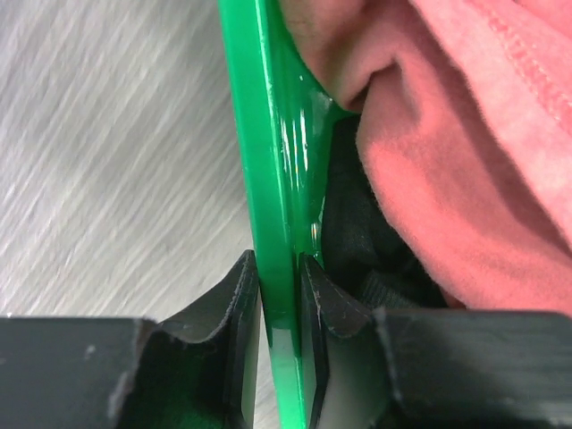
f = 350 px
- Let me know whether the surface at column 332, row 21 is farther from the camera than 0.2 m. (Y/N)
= N
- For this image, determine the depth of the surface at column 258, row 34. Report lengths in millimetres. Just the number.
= 97
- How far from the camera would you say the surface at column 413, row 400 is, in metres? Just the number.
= 0.030
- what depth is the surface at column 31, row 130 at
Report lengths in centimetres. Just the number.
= 16.0
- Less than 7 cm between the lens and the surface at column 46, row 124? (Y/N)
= N
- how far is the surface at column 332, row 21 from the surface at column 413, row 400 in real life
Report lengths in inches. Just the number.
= 5.2
